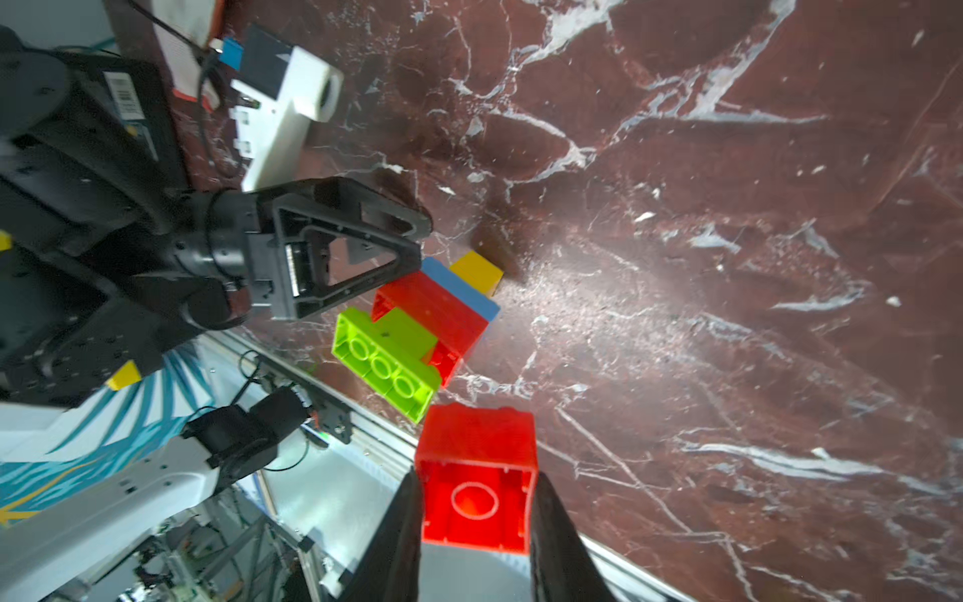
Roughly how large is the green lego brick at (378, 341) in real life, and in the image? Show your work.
Physical size ≈ 6.4 cm
Edges: (342, 312), (437, 389)
Size in pixels = √((437 − 342)² + (389 − 312)²) = 122 px
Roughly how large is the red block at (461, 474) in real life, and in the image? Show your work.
Physical size ≈ 3.2 cm
Edges: (416, 469), (535, 483)
Size in pixels = √((535 − 416)² + (483 − 469)²) = 120 px
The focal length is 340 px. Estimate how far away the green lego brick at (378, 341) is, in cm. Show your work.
Distance from the camera = focal length × physical size / size in pixels = 340 × 6.4 / 122 = 17.8 cm
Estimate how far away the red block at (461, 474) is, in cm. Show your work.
Distance from the camera = focal length × physical size / size in pixels = 340 × 3.2 / 120 = 9.1 cm
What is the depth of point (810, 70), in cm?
15.5
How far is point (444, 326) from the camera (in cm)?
20.2
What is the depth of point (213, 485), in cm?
38.6
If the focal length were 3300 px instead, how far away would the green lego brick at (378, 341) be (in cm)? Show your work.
Distance from the camera = focal length × physical size / size in pixels = 3300 × 6.4 / 122 = 173.1 cm
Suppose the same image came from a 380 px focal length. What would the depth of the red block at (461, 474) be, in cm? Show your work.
Distance from the camera = focal length × physical size / size in pixels = 380 × 3.2 / 120 = 10.1 cm
